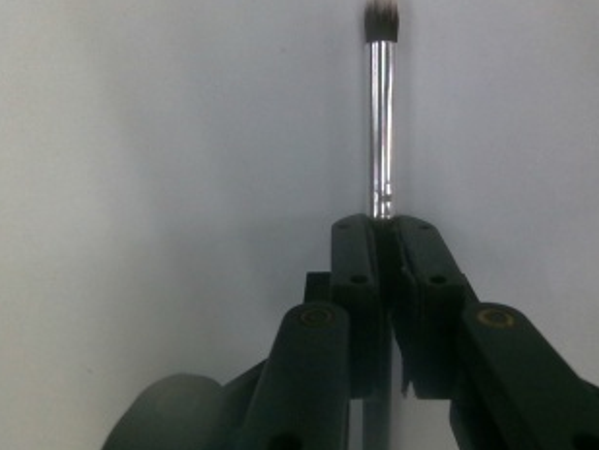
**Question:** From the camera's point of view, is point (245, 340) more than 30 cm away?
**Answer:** no

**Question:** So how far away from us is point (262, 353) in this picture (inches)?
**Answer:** 4.6 in

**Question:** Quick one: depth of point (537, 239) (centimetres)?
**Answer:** 10.1 cm

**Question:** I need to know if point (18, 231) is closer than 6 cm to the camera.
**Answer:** no

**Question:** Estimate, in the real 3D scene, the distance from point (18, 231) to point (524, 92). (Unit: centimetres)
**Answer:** 13.6 cm

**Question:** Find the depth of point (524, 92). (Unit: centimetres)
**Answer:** 9.6 cm

